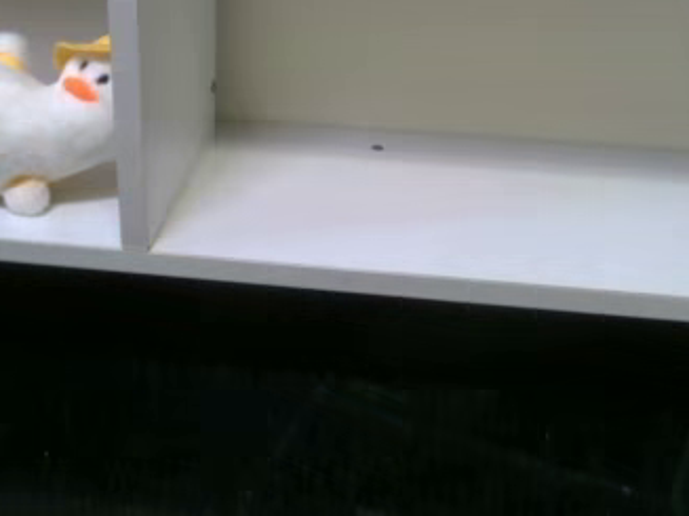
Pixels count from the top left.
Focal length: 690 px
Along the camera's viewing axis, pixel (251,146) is 44.5 centimetres out.
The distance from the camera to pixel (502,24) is 46.3 centimetres.
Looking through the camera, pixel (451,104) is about 48.8 centimetres away.
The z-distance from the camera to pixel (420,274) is 31.7 centimetres.
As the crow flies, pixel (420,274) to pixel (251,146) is 17.8 centimetres.
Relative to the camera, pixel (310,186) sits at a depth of 39.6 centimetres.
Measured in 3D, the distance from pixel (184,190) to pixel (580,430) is 24.2 centimetres.
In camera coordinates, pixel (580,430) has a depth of 36.8 centimetres.
